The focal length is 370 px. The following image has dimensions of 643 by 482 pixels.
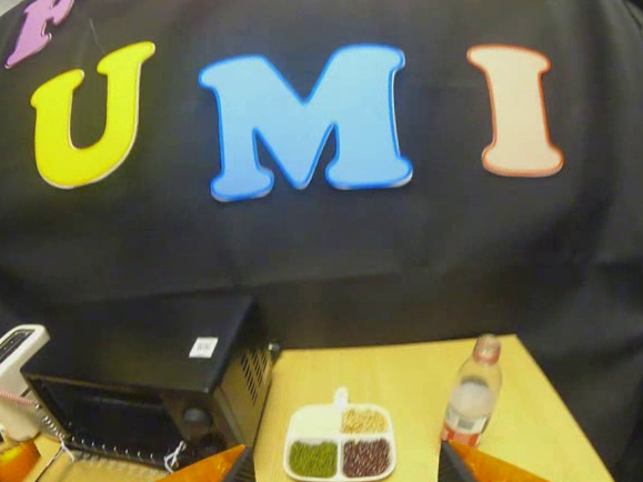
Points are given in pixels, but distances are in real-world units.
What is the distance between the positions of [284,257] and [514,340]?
521 millimetres

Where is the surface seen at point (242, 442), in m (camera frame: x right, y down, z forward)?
(-0.106, 0.283, 0.374)

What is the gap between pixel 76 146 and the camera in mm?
536

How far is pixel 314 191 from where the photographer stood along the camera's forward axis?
564 millimetres

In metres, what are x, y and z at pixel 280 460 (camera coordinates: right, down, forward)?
(-0.062, 0.337, 0.399)

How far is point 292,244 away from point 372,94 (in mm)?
308

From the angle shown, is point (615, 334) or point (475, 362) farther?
point (615, 334)

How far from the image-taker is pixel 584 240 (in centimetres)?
54.6

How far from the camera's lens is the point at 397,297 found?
2.013 feet

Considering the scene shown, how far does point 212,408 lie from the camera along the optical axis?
33.5cm

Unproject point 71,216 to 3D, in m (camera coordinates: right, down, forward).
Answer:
(-0.489, -0.081, 0.575)

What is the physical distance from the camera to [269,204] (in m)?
0.57

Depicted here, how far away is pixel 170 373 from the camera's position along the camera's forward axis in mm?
356

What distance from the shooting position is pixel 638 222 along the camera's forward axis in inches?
19.69

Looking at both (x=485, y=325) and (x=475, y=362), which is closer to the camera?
(x=475, y=362)

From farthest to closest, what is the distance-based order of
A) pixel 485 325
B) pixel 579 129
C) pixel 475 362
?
pixel 485 325 > pixel 579 129 > pixel 475 362

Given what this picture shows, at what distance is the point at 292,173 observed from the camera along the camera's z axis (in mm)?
556

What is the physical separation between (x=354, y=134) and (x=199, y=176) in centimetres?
26.0

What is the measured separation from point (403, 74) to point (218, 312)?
0.51 metres

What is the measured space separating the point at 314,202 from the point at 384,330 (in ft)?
0.97

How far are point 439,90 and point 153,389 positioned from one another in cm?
62.0

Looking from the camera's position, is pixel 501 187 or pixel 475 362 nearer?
pixel 475 362

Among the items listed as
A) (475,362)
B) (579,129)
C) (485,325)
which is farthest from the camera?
(485,325)
